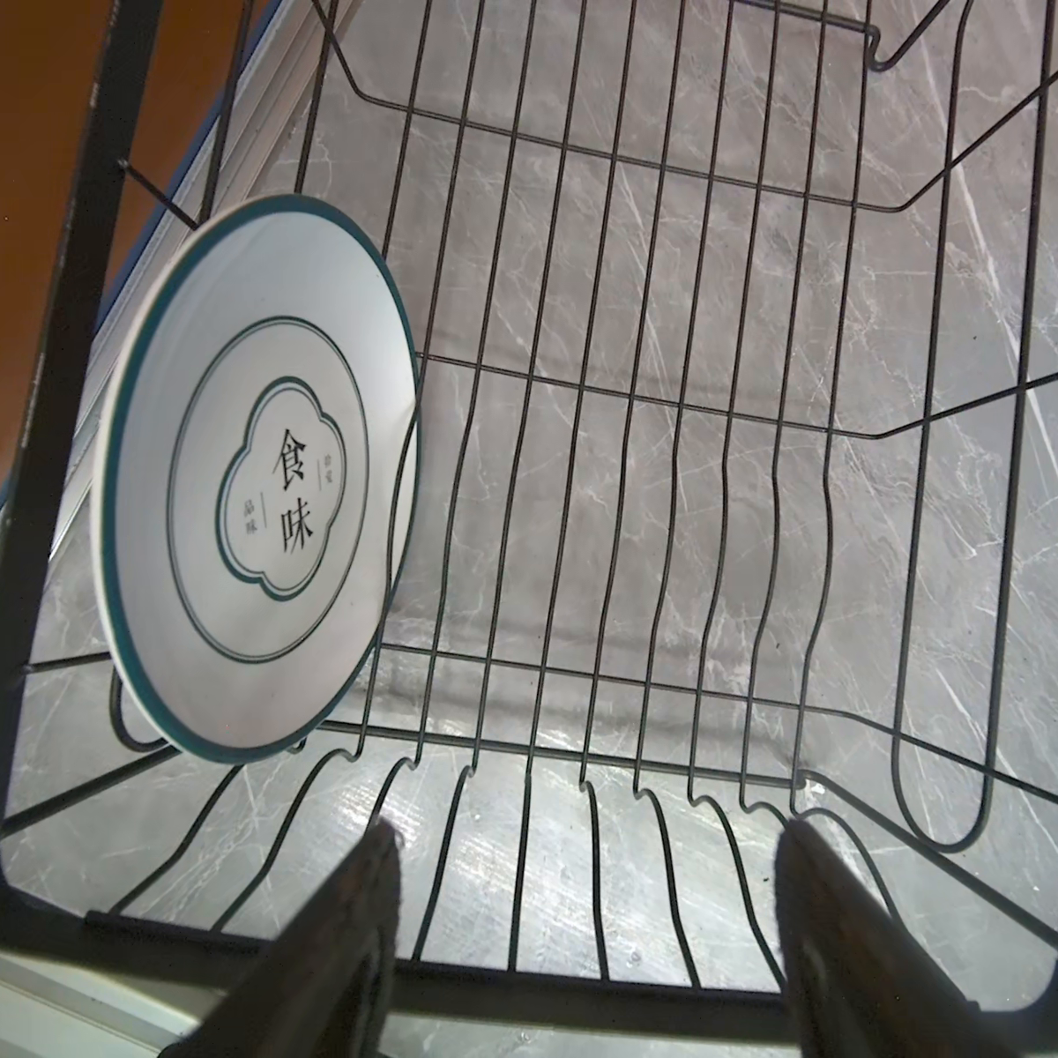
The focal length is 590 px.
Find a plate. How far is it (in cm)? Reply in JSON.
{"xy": [256, 450], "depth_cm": 20.3}
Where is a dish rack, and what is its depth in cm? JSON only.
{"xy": [568, 699], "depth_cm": 30.8}
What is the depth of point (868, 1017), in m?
0.068
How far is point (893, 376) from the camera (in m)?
0.339
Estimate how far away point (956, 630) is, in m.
0.336
